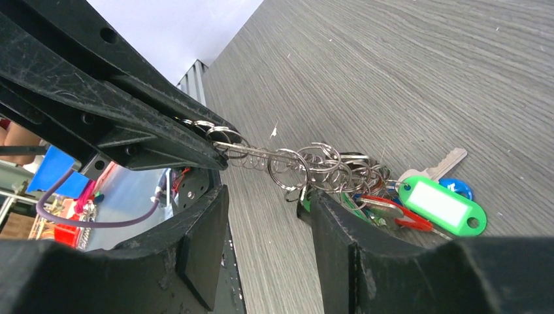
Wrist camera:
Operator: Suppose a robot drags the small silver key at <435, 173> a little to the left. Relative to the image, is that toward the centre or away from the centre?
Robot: toward the centre
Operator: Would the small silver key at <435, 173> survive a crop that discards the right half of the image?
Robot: no
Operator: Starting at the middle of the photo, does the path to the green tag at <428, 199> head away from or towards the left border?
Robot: away from
